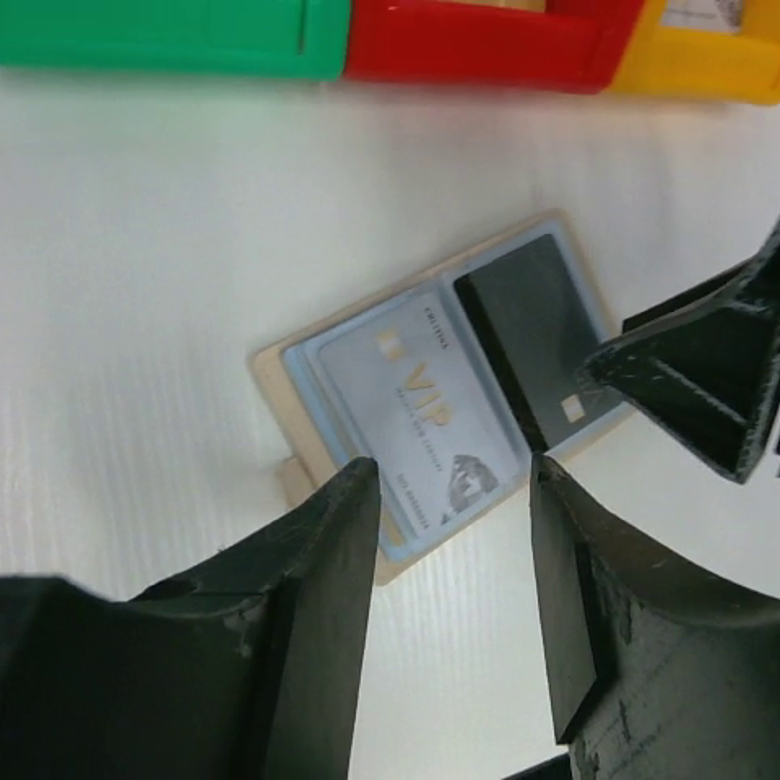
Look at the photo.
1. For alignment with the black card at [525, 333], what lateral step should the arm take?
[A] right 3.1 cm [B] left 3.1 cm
[A] right 3.1 cm
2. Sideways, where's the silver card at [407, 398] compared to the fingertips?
left 1.9 cm
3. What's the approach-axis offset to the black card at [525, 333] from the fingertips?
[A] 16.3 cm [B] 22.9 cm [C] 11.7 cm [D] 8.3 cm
[C] 11.7 cm
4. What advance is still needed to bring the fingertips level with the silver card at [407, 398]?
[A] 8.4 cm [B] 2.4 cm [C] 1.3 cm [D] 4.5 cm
[A] 8.4 cm
